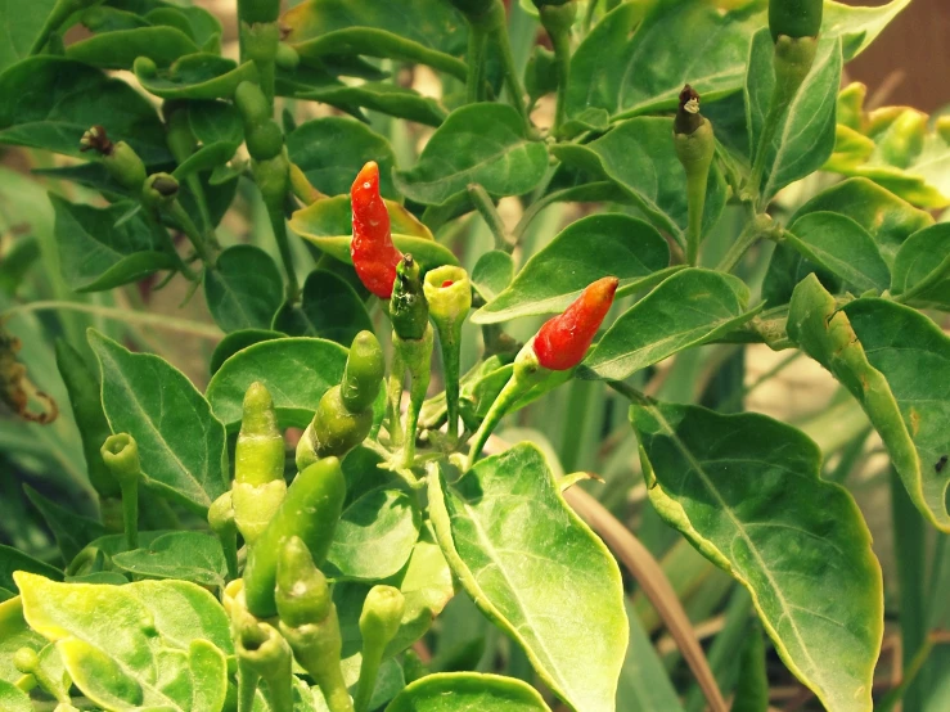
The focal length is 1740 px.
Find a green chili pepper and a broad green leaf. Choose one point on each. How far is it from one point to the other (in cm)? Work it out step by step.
Green chili pepper: pixel (693, 162), depth ≈ 32.6 cm
Broad green leaf: pixel (536, 572), depth ≈ 30.0 cm
Gap across the image ≈ 8.0 cm
Depth gap = 32.6 − 30.0 = 2.6 cm
Total distance = √(gap across the image² + depth gap²) = √(8.0² + 2.6²) = 8.4 cm
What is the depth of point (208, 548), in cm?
33.2
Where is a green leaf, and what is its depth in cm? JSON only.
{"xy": [582, 265], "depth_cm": 34.0}
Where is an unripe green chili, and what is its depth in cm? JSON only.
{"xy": [409, 352], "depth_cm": 30.6}
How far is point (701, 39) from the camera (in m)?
0.38
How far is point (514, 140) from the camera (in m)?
0.38
